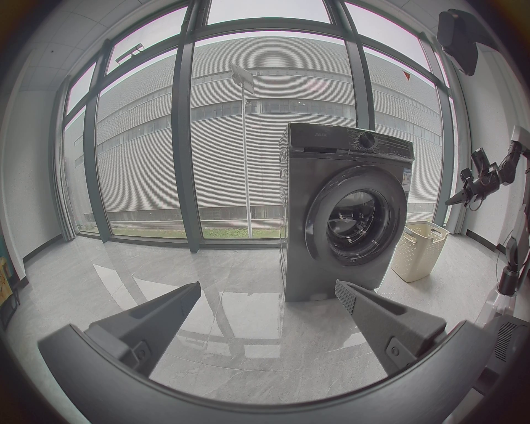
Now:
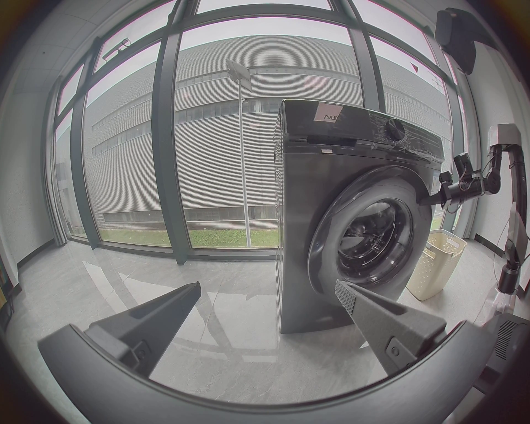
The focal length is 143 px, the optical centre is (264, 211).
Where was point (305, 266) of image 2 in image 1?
[303, 237]
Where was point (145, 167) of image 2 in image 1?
[162, 166]
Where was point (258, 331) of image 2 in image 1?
[266, 301]
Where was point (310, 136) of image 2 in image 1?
[306, 147]
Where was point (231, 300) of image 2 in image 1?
[242, 278]
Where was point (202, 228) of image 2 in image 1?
[214, 220]
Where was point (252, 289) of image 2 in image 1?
[259, 270]
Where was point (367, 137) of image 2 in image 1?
[345, 147]
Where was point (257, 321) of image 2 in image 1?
[265, 294]
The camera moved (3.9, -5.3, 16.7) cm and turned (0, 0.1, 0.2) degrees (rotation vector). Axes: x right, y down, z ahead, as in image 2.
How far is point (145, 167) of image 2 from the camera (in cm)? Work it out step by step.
Same point in image 1: (162, 166)
Lens distortion: too large to triangulate
Estimated depth ≈ 91.0 cm
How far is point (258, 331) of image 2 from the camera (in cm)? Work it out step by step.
Same point in image 1: (266, 301)
Lens distortion: too large to triangulate
Estimated depth ≈ 53.5 cm
